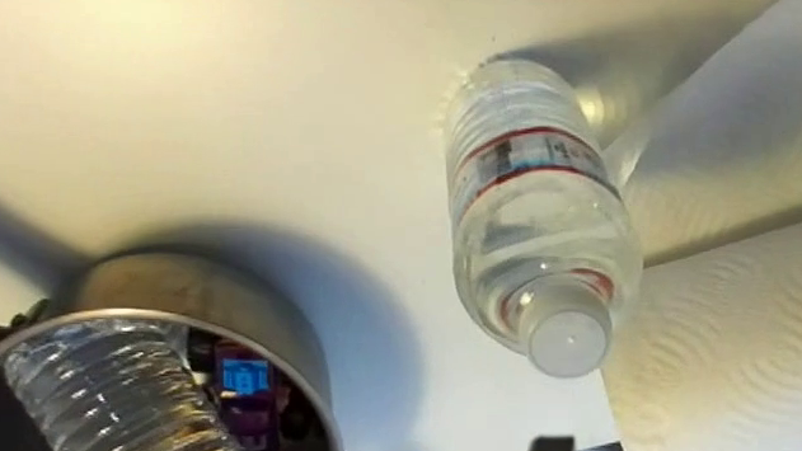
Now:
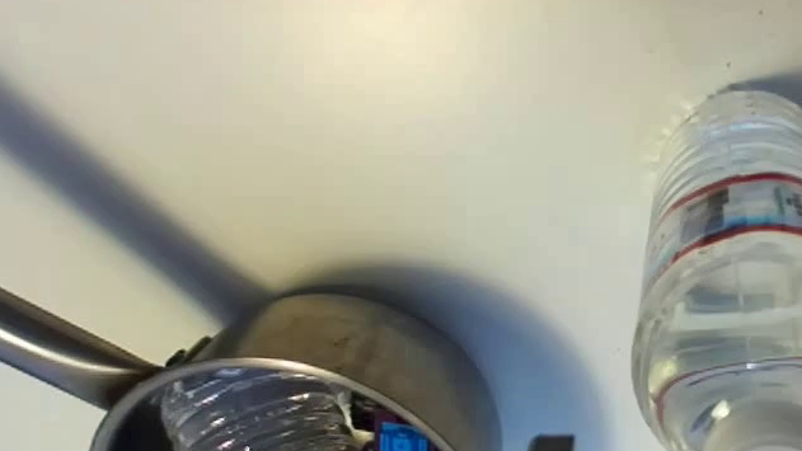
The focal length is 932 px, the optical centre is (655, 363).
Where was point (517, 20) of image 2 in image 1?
[310, 7]
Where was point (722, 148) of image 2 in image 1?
[499, 108]
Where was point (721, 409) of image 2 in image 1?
[525, 298]
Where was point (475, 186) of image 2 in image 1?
[284, 149]
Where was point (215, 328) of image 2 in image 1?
[43, 293]
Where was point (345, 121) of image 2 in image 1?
[156, 98]
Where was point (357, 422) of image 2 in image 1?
[194, 365]
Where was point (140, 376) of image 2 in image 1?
out of view
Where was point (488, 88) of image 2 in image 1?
[289, 64]
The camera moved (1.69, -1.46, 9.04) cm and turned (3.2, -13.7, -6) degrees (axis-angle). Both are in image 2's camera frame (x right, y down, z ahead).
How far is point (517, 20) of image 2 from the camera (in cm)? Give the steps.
Match in image 1: (310, 7)
Lens distortion: small
Without the rotation = (310, 7) rotated by (-3.2, 13.7, 6) degrees = (584, 62)
Shift in x = 584 − 517 = 67 px
Pixels from centre = 584 − 655 = -71 px
Depth = (focal length × move right − pixels from centre × move ahead) ÷ shift = (932 × 1.69 − (-71) × 9.04) ÷ 67 = (1575.08 − (-641.84)) ÷ 67 = 2216.92 ÷ 67 = 33.1 cm
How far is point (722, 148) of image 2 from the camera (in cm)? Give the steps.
Match in image 1: (499, 108)
Lens distortion: small
Without the rotation = (499, 108) rotated by (-3.2, 13.7, 6) degrees = (748, 162)
Shift in x = 748 − 722 = 26 px
Pixels from centre = 748 − 655 = 93 px
Depth = (focal length × move right − pixels from centre × move ahead) ÷ shift = (932 × 1.69 − 93 × 9.04) ÷ 26 = (1575.08 − 840.72) ÷ 26 = 734.36 ÷ 26 = 28.2 cm
